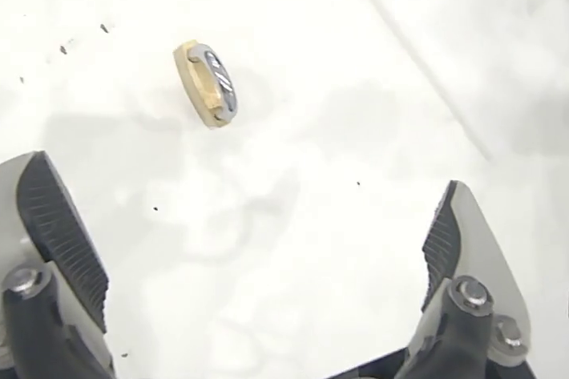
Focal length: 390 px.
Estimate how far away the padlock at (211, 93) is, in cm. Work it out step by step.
Real span ≈ 4.8 cm
Opposite edges: (186, 42), (227, 124)
Apparent span = sqrt((227 - 186)^2 + (124 - 42)^2) = 92 px
Depth = focal length * real span / apparent span = 390 * 4.8 / 92 = 20.3 cm
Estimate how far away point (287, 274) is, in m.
0.26
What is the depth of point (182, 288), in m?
0.24
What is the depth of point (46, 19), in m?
0.19
